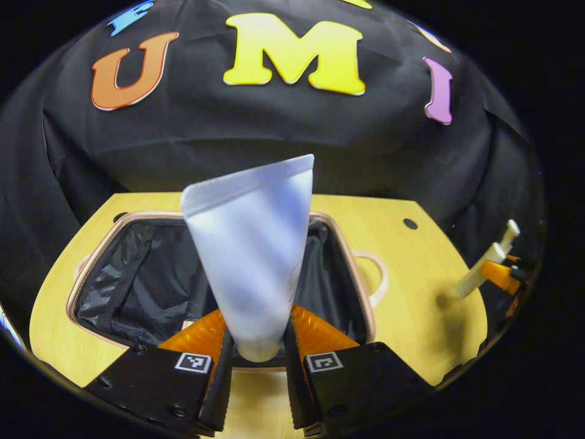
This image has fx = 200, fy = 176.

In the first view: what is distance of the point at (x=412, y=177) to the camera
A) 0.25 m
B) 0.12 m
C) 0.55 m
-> C
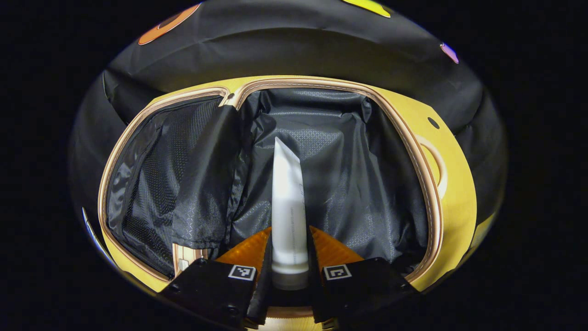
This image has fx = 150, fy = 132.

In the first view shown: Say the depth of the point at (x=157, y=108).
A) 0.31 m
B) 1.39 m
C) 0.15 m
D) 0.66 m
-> A
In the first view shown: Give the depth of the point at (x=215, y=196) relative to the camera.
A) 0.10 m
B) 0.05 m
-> B
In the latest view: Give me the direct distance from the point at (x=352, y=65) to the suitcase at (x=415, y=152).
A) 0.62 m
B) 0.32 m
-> B
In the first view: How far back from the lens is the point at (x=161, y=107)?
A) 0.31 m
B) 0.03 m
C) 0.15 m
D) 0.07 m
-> A
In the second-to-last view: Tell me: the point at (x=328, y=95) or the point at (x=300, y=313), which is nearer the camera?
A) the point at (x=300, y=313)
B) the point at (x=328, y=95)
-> A
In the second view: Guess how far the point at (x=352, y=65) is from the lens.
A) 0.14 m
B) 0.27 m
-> B
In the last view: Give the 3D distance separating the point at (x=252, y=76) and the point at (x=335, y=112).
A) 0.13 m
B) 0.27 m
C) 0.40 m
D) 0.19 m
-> B
